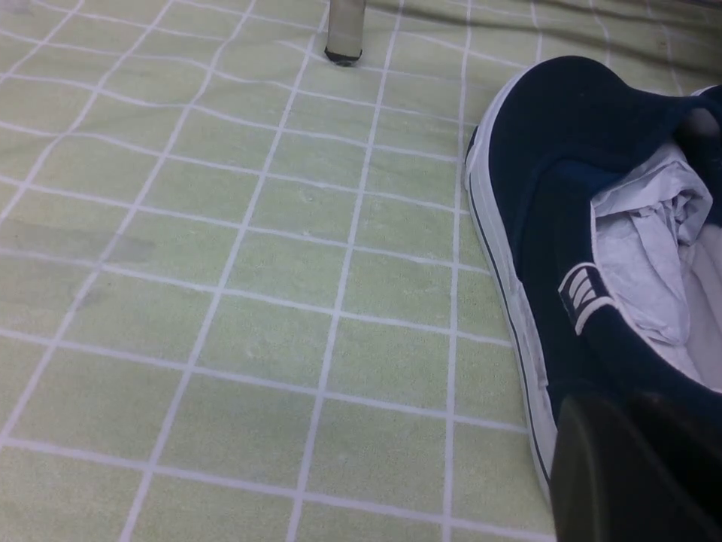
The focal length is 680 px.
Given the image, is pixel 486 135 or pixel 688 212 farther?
pixel 486 135

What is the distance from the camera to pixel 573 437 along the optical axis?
110 mm

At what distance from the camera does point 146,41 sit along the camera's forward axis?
39.8 cm

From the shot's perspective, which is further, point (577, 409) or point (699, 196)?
point (699, 196)

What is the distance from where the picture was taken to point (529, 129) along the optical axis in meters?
0.310

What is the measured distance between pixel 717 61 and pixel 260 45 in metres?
0.317

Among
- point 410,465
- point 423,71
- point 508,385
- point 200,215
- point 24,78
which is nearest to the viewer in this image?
point 410,465

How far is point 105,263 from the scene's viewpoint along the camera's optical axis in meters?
0.274

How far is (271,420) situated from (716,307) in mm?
162

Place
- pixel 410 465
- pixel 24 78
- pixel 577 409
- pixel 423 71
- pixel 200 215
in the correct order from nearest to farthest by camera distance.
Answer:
pixel 577 409 < pixel 410 465 < pixel 200 215 < pixel 24 78 < pixel 423 71

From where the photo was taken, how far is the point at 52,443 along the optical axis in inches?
8.56

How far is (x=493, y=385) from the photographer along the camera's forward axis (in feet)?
0.850

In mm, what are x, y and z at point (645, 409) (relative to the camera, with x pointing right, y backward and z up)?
(45, -108, -22)

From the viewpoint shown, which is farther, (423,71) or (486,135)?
(423,71)

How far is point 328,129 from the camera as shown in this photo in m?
0.363

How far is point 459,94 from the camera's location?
1.332 ft

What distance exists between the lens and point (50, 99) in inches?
13.56

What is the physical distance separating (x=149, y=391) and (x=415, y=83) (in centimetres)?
25.4

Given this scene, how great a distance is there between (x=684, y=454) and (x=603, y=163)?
0.182m

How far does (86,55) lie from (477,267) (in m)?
0.248

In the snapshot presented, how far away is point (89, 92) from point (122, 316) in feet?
0.508

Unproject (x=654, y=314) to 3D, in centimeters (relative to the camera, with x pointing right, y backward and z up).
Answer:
(11.1, -25.8, -1.6)

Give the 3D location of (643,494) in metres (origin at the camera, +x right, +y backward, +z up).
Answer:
(0.037, -0.089, -0.029)
